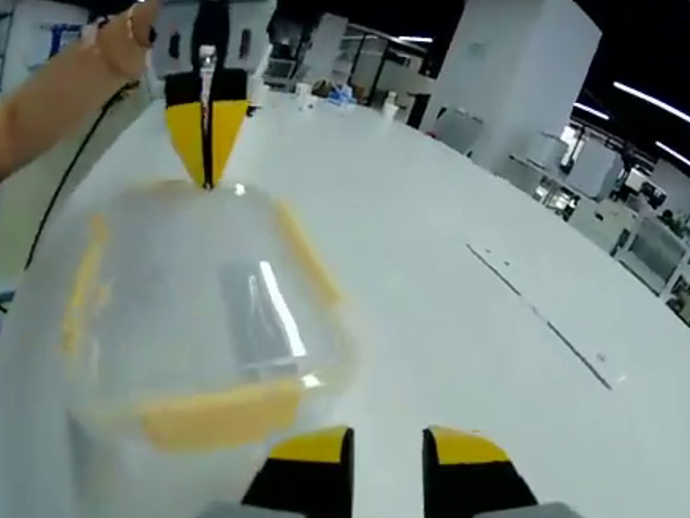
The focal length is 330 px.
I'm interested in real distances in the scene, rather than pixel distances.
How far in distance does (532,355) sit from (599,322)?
20.9 cm

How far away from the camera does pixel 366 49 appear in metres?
5.198

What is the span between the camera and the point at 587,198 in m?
1.882

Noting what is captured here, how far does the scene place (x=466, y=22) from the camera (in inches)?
113.49

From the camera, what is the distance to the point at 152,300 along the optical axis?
0.799 feet

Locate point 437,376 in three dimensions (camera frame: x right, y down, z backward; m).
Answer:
(0.073, 0.093, -0.247)

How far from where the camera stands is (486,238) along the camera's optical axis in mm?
528

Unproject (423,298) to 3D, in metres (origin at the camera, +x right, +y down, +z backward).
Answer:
(0.080, 0.040, -0.333)

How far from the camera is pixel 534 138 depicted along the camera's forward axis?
7.793 feet

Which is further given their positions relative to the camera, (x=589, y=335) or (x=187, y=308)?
(x=589, y=335)

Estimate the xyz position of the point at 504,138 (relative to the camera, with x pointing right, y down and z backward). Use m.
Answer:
(1.435, -1.152, -2.706)

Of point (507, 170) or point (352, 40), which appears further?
point (352, 40)

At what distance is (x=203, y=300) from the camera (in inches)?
10.23

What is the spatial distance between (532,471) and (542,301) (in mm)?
271

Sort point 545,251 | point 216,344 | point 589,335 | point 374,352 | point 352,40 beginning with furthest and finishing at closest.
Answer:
point 352,40 → point 545,251 → point 589,335 → point 374,352 → point 216,344

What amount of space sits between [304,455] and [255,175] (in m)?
0.490

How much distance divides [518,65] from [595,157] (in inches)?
45.44

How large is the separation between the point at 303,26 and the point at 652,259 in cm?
593.6

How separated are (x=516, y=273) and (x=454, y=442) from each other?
16.44 inches

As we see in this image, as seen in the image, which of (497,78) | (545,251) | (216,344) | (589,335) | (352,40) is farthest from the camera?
(352,40)

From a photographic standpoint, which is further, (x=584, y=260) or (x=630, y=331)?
(x=584, y=260)

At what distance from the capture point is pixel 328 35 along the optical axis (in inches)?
193.81

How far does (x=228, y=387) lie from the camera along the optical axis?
0.648ft
